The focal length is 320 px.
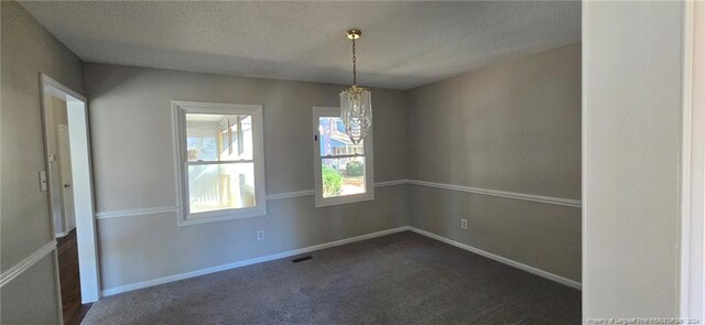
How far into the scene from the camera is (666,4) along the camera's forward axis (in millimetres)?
418

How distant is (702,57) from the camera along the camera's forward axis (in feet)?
1.37

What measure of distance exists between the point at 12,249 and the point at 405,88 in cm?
431

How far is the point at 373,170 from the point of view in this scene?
4.72m

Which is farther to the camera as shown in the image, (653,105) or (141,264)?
(141,264)

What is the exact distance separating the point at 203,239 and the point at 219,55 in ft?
6.51

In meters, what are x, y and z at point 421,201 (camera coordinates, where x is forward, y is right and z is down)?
(4.80, 1.03, 0.58)

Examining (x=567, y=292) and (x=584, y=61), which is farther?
(x=567, y=292)

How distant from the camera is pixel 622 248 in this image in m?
0.47

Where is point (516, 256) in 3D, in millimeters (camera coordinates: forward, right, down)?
(3527, 1796, 1028)

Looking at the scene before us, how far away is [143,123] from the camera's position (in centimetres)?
320

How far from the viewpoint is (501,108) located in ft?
11.6

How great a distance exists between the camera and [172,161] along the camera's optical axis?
3348mm

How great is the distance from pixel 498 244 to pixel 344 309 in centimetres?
202

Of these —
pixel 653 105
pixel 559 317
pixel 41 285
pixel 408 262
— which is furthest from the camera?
pixel 408 262

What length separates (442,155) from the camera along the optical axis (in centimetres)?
436

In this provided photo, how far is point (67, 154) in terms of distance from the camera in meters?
5.62

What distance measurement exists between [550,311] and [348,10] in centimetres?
278

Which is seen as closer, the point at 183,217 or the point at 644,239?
the point at 644,239

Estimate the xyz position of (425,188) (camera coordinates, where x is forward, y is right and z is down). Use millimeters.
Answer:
(4711, 1074, 388)

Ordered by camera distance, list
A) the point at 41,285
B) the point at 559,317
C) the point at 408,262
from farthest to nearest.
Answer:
the point at 408,262 > the point at 559,317 > the point at 41,285

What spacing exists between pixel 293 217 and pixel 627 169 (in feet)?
12.7

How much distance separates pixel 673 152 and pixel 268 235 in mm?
3906
